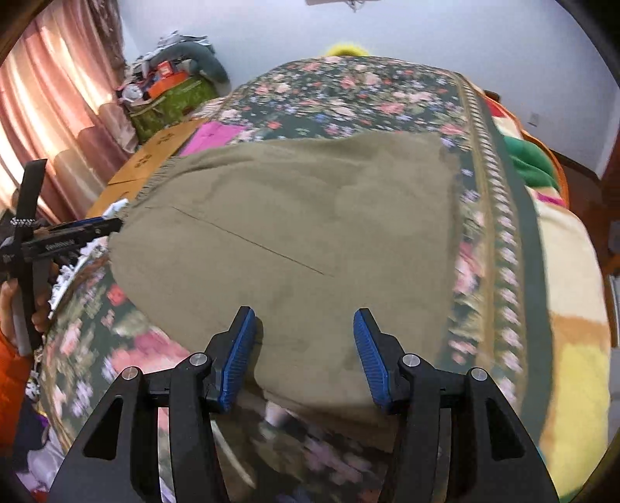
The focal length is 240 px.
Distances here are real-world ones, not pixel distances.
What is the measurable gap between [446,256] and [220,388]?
17.0 centimetres

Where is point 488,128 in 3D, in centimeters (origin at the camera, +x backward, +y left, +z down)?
(-26.2, -30.5, -21.3)

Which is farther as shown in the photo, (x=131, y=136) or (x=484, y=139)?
(x=131, y=136)

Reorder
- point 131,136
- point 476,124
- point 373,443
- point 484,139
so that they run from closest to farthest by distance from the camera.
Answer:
point 373,443
point 484,139
point 476,124
point 131,136

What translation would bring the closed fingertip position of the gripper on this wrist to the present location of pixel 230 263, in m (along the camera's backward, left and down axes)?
(-0.019, 0.048, -0.032)

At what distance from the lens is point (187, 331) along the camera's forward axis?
116 mm

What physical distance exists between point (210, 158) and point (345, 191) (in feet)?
0.566

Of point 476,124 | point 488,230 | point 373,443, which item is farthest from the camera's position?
point 476,124

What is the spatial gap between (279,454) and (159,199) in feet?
0.825

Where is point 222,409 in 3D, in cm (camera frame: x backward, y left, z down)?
(-6.1, 2.6, 4.8)

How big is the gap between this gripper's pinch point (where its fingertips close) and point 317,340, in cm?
1.4

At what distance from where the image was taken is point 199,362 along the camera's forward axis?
72mm

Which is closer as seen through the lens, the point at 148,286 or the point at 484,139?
the point at 148,286

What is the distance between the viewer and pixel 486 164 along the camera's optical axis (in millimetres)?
217

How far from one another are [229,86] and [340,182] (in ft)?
5.875

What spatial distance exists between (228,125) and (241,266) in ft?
1.767

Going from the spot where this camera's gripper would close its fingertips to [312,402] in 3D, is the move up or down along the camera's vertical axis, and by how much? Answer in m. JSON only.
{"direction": "down", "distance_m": 0.029}

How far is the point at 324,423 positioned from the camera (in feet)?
0.294

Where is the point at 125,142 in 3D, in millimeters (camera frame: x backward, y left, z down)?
(-1281, 1350, -866)

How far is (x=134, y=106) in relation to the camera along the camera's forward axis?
44.37 inches

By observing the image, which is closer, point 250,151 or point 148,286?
point 148,286

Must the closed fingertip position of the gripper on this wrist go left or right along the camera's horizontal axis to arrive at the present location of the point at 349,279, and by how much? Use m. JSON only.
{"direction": "right", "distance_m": 0.028}

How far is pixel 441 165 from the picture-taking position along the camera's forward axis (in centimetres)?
22.4

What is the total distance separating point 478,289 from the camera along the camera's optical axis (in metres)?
0.140

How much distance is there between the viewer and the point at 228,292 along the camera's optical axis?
0.134m

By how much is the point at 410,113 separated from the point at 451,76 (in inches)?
8.49

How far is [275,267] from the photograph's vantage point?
5.86 inches
